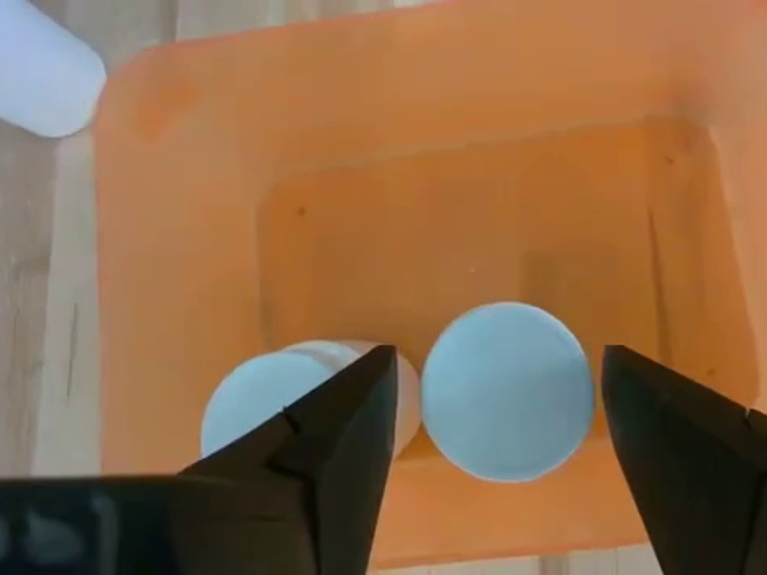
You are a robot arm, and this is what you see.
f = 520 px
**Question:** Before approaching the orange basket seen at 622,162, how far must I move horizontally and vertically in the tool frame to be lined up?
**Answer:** It's 4.6 centimeters to the right and 3.2 centimeters up.

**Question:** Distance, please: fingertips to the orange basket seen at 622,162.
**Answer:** It measures 10.8 centimeters.

